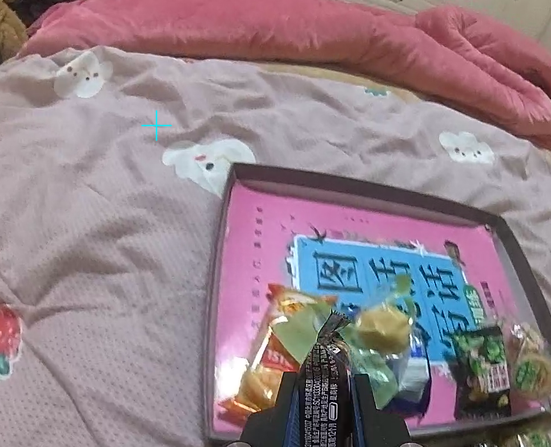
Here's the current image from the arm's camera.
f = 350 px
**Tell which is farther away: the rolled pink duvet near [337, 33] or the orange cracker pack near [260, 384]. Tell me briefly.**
The rolled pink duvet is further away.

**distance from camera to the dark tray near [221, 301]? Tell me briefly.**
That's 23.7 centimetres.

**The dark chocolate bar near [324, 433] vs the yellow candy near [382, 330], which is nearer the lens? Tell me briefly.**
It looks like the dark chocolate bar is nearer.

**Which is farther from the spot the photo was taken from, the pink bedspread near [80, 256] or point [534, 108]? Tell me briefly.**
It's point [534, 108].

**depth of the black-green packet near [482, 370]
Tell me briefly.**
Approximately 20.3 centimetres.

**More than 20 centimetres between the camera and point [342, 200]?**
Yes

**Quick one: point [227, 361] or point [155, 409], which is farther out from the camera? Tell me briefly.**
Point [227, 361].

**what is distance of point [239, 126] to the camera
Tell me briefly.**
I'd say 37.2 centimetres.

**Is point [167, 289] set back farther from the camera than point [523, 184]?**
No

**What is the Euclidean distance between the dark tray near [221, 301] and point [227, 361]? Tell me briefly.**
Roughly 4.4 centimetres in a straight line.

